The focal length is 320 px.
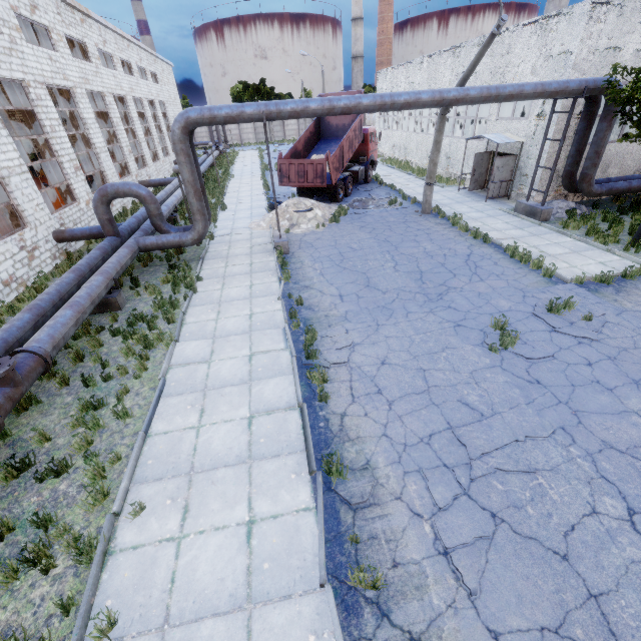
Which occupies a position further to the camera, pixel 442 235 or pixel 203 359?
pixel 442 235

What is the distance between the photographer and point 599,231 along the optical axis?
12500mm

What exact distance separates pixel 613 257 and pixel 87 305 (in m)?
16.9

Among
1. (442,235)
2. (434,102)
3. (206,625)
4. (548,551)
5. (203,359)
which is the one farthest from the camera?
(442,235)

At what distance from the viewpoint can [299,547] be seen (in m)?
4.46

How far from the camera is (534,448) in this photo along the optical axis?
5480 mm

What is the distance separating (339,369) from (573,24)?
18065 mm

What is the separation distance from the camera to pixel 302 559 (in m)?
4.34

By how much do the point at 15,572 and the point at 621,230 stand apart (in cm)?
1976

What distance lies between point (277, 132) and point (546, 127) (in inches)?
2377

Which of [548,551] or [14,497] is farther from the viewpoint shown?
[14,497]

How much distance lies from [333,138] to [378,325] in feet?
59.1

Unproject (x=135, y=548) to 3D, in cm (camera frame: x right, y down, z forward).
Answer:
(-264, 326, 459)

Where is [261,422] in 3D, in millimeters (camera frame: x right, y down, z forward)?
(-1154, 2002, 6312)

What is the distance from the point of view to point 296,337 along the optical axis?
28.2ft

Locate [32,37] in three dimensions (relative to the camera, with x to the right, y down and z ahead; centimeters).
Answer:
(-2076, -2040, 2311)

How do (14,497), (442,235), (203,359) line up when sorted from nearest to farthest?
(14,497), (203,359), (442,235)

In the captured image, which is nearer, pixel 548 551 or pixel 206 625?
pixel 206 625

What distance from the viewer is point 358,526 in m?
4.64

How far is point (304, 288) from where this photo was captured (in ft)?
35.7

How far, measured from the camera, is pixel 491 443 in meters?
5.57

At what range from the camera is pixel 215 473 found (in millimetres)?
5473

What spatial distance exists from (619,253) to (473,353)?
857cm
